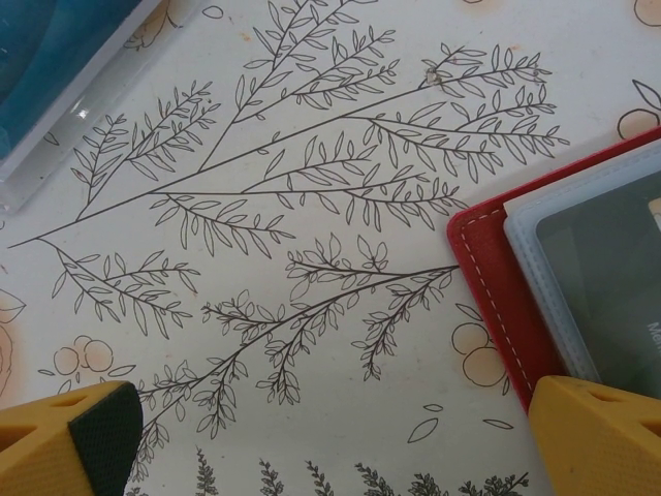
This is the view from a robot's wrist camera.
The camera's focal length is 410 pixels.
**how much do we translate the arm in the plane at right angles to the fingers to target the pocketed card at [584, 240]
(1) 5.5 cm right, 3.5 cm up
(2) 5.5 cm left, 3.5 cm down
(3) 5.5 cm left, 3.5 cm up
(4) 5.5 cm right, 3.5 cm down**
1

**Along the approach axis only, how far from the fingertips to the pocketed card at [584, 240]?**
1.2 cm

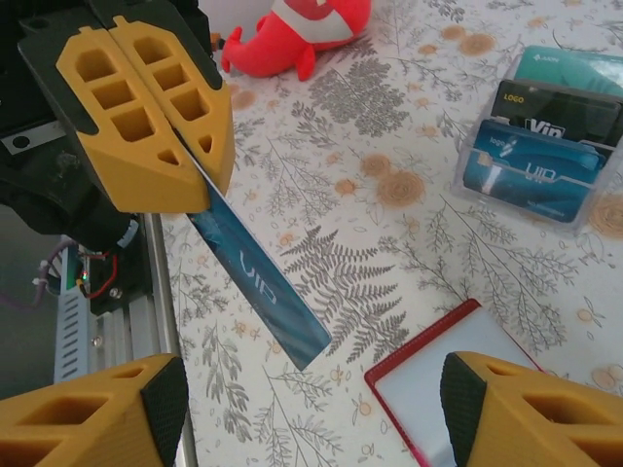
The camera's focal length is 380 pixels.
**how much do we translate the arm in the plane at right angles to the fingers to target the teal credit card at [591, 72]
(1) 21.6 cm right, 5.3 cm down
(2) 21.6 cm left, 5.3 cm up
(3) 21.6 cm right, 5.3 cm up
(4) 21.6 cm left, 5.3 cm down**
3

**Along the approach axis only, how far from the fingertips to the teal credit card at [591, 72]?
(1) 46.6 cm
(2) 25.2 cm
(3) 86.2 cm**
2

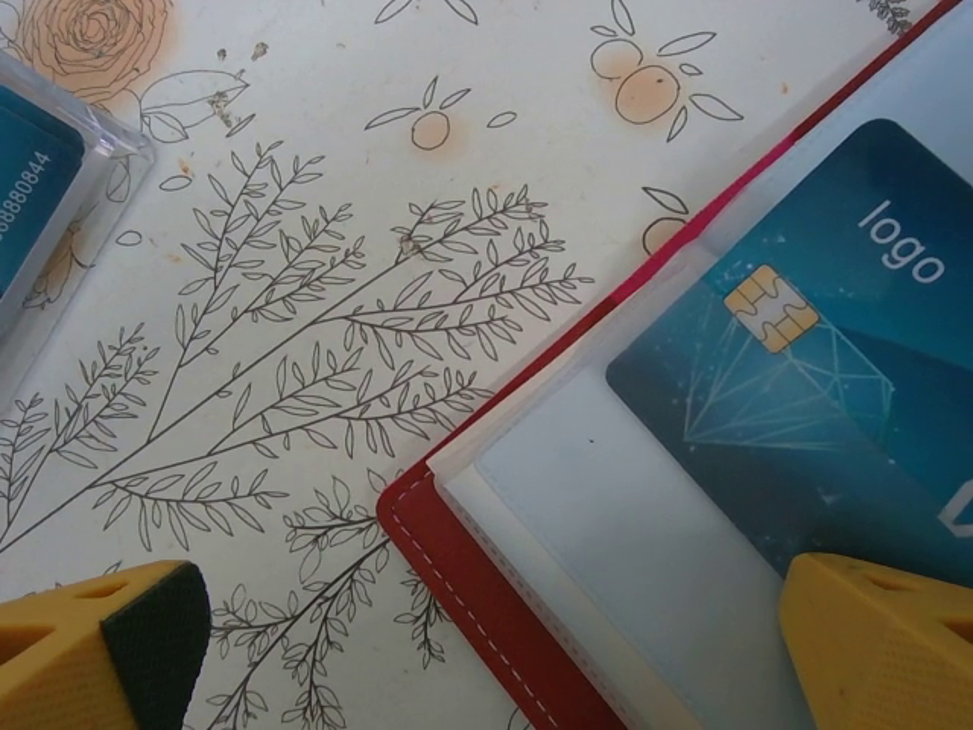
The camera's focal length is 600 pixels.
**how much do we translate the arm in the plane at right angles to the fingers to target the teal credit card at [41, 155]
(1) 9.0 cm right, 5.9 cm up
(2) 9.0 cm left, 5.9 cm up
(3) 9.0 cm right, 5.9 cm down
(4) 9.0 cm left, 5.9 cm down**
2

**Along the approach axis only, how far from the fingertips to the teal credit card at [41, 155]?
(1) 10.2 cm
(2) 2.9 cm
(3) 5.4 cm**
3

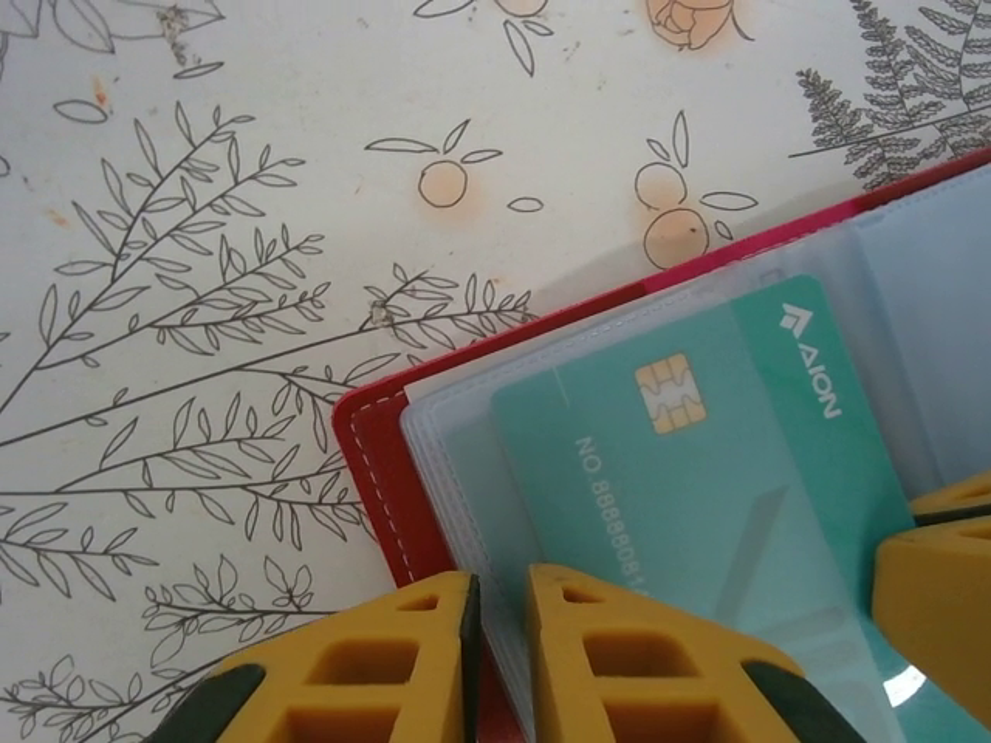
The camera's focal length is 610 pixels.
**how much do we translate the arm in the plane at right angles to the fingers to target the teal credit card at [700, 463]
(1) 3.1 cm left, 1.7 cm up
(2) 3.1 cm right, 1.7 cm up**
2

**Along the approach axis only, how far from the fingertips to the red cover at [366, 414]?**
1.8 cm

